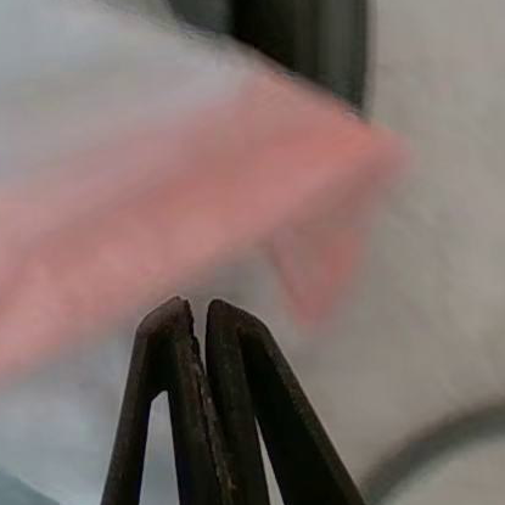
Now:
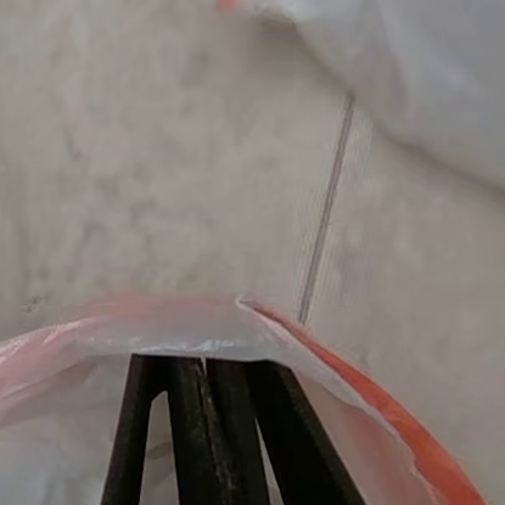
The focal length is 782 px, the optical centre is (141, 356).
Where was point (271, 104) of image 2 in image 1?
out of view
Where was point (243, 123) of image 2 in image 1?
out of view
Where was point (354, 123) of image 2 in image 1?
out of view
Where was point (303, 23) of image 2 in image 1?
out of view
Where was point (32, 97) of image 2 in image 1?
out of view
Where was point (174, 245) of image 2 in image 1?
out of view
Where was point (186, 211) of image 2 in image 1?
out of view
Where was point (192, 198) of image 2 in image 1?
out of view
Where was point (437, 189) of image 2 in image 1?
out of view
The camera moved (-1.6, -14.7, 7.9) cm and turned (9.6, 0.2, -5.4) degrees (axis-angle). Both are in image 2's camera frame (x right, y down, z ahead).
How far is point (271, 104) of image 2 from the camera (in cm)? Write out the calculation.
Same point in image 1: out of view, so can't triangulate
Depth by eye ≈ 34.4 cm
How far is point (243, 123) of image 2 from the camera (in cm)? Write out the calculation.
Same point in image 1: out of view, so can't triangulate
Depth by eye ≈ 34.7 cm
